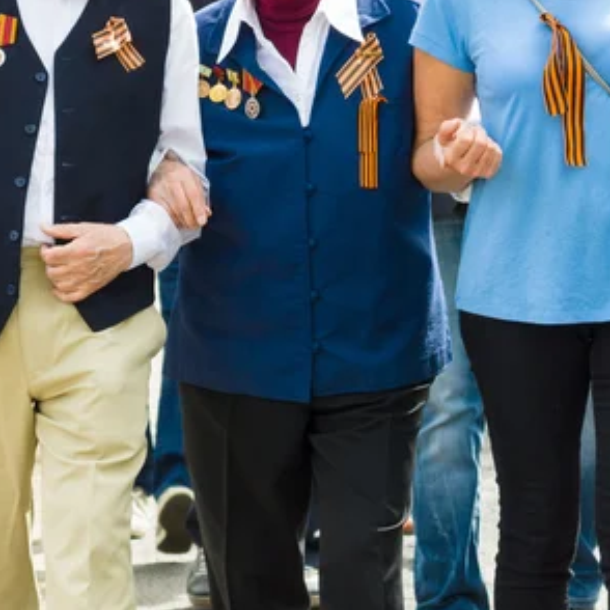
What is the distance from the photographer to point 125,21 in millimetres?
5395

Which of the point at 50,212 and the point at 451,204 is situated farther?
the point at 451,204

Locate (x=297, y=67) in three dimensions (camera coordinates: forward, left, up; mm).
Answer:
(5481, 14, 468)

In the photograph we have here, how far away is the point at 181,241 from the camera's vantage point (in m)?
5.41

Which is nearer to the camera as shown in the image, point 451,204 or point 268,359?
point 268,359

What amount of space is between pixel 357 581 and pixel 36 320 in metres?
0.82

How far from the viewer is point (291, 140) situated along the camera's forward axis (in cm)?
545

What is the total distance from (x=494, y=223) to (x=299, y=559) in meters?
0.83

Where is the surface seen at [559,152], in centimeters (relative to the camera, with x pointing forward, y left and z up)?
(533, -49, 29)

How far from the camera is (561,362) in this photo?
17.7 ft

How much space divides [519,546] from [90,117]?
46.6 inches

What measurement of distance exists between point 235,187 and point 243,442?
1.66 ft

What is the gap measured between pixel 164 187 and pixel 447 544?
6.12 ft

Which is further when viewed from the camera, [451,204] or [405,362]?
[451,204]

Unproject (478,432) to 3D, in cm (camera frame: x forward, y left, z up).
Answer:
(698, -44, -32)

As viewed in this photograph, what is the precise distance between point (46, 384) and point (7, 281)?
0.23m

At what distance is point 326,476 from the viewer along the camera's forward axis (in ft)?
18.1

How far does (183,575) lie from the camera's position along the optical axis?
26.4ft

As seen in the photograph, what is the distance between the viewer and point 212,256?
5538 mm

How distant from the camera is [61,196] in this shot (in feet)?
17.6

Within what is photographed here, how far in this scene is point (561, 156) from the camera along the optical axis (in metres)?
5.34
